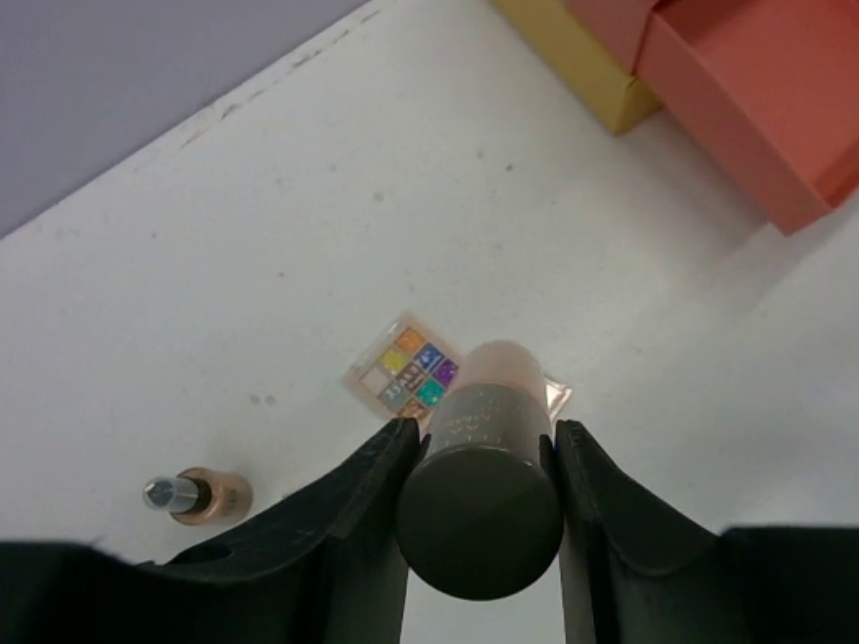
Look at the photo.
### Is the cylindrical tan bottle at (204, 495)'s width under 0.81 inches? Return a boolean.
false

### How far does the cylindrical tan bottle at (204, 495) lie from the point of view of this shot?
around 15.4 inches

